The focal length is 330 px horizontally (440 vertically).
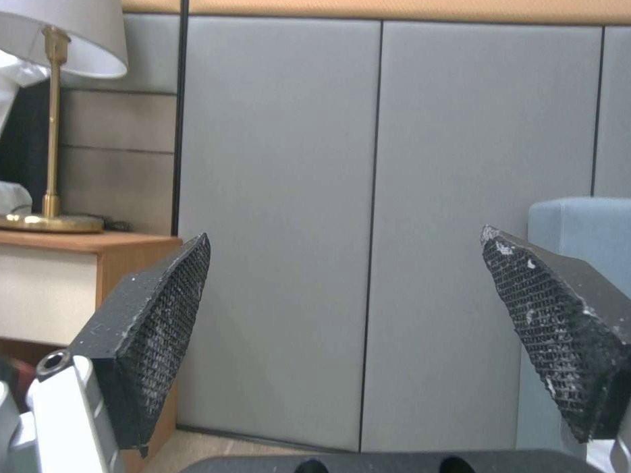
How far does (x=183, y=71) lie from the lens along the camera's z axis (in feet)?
2.844

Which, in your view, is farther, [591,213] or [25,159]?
[25,159]

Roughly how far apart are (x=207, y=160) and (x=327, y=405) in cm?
57.6

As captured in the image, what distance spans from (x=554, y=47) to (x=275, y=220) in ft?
2.315

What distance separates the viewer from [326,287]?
834 mm

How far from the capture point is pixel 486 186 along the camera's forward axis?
75.8 centimetres

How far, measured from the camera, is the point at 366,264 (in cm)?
81.6

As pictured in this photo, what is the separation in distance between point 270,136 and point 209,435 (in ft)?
2.045

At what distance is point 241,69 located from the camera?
0.839 m

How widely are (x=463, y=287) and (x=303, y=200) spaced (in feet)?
1.382

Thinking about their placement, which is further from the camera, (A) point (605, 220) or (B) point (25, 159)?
(B) point (25, 159)

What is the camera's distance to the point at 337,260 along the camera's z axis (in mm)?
827

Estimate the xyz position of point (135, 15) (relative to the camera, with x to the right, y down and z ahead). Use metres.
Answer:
(-0.478, -0.443, 0.868)

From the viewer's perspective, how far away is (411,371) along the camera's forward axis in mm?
816

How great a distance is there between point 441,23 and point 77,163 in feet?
3.283

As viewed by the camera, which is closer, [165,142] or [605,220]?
[605,220]

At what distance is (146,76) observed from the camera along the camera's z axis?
88.1 cm

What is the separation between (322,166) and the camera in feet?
2.695

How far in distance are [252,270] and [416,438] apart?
0.529 metres

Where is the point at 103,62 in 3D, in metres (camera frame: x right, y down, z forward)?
(-0.549, -0.338, 0.844)

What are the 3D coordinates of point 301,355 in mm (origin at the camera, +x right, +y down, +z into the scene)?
(-37, 231, 854)
